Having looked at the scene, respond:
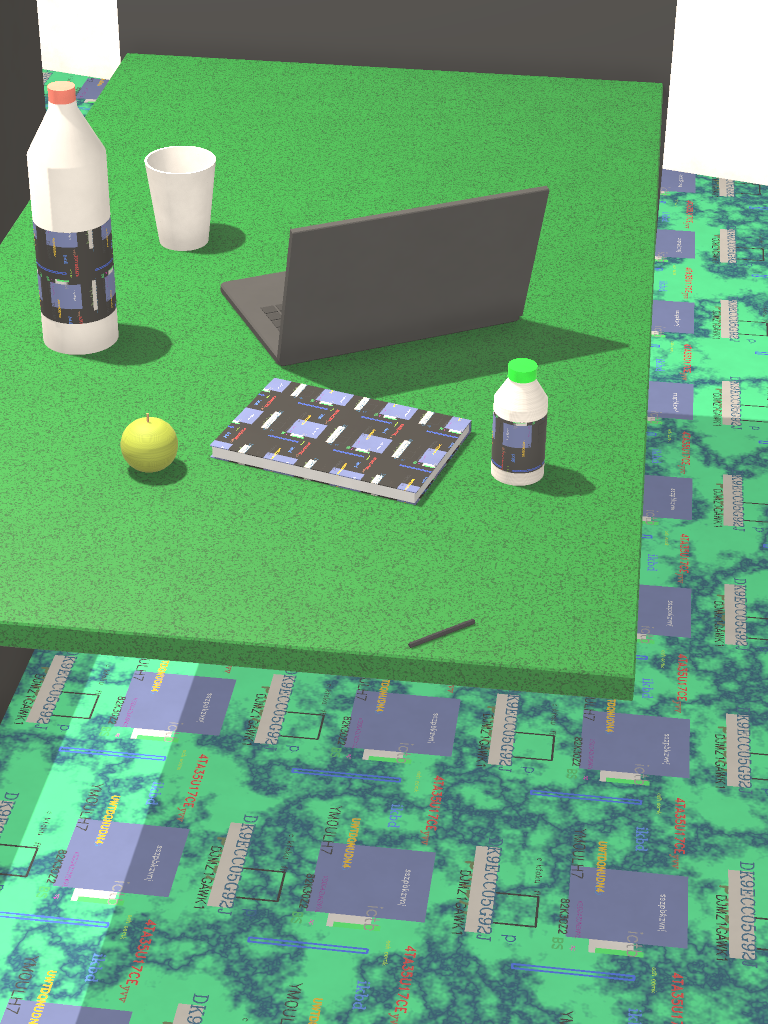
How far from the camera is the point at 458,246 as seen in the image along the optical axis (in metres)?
2.354

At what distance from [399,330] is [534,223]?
7.86 inches

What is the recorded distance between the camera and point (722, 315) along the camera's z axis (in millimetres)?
4566

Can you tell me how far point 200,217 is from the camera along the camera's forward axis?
2621mm

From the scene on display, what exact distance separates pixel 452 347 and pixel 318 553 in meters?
0.458

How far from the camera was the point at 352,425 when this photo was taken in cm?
224.6

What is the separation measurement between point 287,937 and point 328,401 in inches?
38.57

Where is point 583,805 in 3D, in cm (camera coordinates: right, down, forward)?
(30.7, 45.1, 318.7)

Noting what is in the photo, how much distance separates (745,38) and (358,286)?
9.627 feet

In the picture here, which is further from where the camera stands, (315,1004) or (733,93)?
(733,93)

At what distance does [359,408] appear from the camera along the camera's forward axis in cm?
227.7

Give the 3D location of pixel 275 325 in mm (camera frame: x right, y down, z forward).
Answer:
(-128, -220, 2444)

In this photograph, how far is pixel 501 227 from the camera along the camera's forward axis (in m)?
2.358

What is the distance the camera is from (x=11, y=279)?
256.9cm

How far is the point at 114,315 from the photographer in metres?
2.417

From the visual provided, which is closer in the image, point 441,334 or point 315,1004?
point 441,334

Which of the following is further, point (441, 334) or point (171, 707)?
point (171, 707)
